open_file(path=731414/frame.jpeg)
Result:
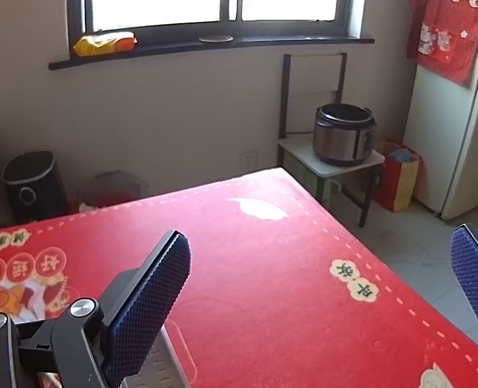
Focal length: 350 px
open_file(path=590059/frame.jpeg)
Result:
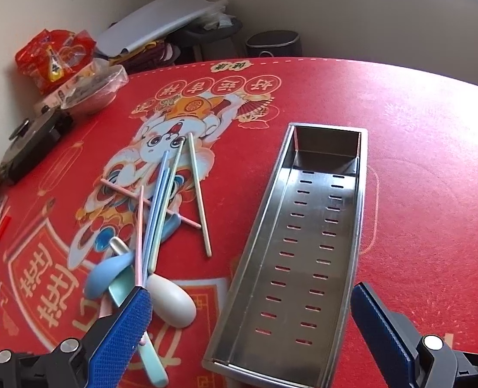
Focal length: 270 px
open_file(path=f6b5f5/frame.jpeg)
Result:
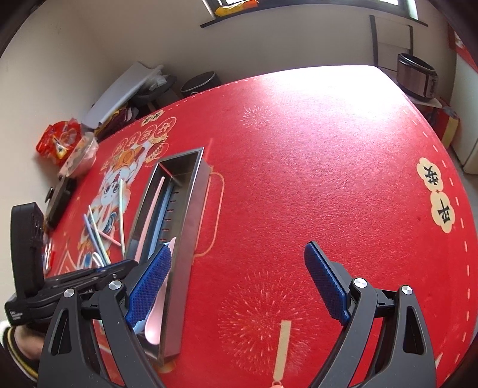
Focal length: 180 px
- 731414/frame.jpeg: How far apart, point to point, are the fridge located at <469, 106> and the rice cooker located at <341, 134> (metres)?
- about 0.72 m
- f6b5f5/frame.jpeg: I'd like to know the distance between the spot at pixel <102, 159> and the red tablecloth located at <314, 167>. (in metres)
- about 0.67 m
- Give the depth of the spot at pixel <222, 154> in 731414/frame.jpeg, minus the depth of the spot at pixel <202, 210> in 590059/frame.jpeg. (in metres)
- 1.33 m
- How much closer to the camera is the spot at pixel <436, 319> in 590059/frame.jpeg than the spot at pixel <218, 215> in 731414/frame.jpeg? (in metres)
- 0.58 m
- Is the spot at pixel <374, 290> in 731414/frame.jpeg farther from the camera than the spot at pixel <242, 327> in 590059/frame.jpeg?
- yes
